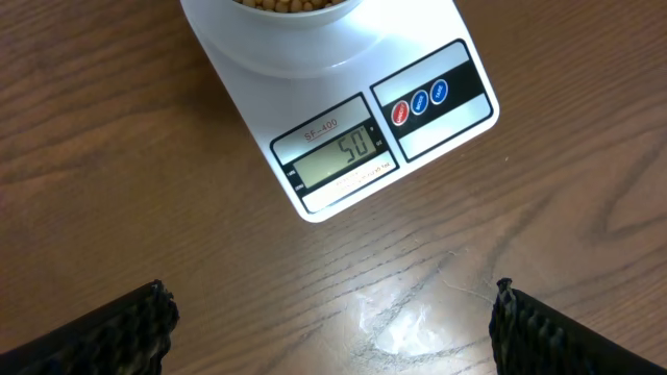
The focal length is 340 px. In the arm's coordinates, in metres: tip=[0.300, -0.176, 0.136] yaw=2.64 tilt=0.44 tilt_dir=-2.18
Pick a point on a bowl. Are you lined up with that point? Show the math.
Bowl: at (306, 20)
Going straight down, the gripper lands at: (324, 231)
Offset right in the picture ≈ -0.011 m
Offset up in the picture ≈ 0.116 m
Picture right, in the arm's axes = (cos(yaw), sin(yaw)) = (cos(2.64), sin(2.64)) = (-0.877, 0.481)
Picture up, in the arm's axes = (-sin(yaw), cos(yaw)) = (-0.481, -0.877)
Move = offset right × picture right + offset up × picture up = -0.011 × (-0.877, 0.481) + 0.116 × (-0.481, -0.877) = (-0.046, -0.107) m
Target = tip + move = (0.300, -0.176) + (-0.046, -0.107) = (0.254, -0.283) m
Distance to move = √((-0.046)² + (-0.107)²) = 0.116 m
Lined up (within 0.02 m)? 0.116 ≥ 0.02, so no
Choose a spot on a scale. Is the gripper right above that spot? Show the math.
Scale: at (362, 94)
Going straight down, the gripper lands at: (324, 231)
Offset right in the picture ≈ 0.023 m
Offset up in the picture ≈ 0.091 m
Picture right, in the arm's axes = (cos(yaw), sin(yaw)) = (cos(2.64), sin(2.64)) = (-0.877, 0.481)
Picture up, in the arm's axes = (-sin(yaw), cos(yaw)) = (-0.481, -0.877)
Move = offset right × picture right + offset up × picture up = 0.023 × (-0.877, 0.481) + 0.091 × (-0.481, -0.877) = (-0.064, -0.069) m
Target = tip + move = (0.300, -0.176) + (-0.064, -0.069) = (0.236, -0.245) m
Distance to move = √((-0.064)² + (-0.069)²) = 0.094 m
Lined up (within 0.02 m)? 0.094 ≥ 0.02, so no
